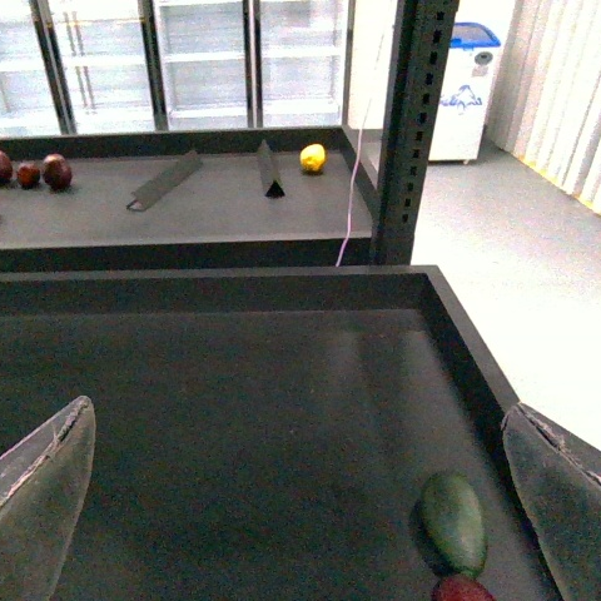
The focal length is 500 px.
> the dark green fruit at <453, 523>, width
2.1 inches
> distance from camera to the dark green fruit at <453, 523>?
18.0 inches
